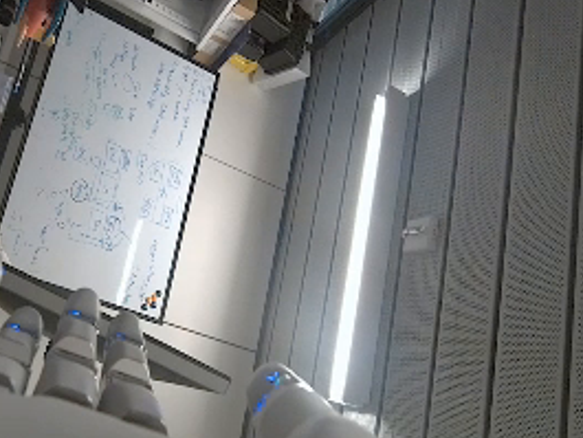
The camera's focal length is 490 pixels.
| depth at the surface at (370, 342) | 199.0cm |
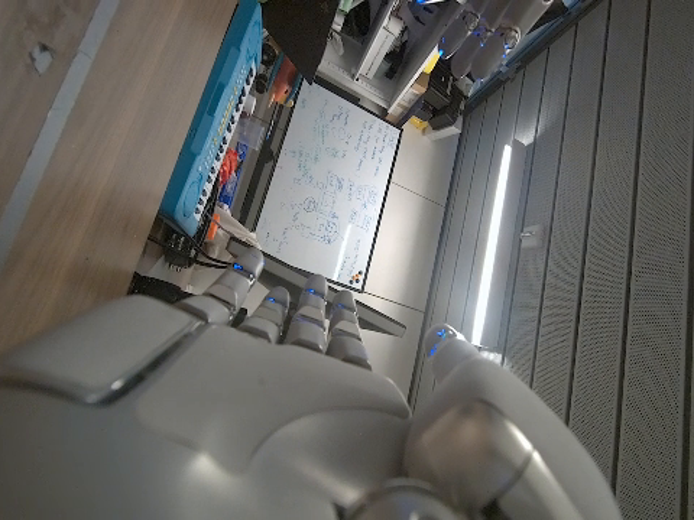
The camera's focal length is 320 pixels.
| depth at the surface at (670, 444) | 97.6cm |
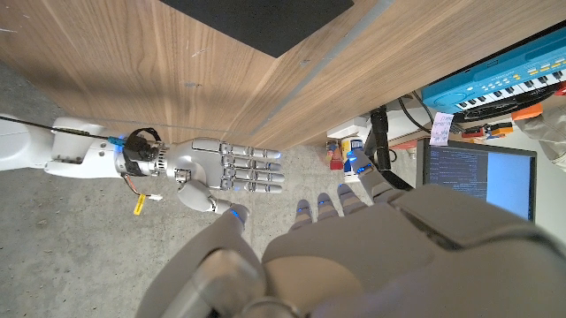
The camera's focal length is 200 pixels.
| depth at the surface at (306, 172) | 112.0cm |
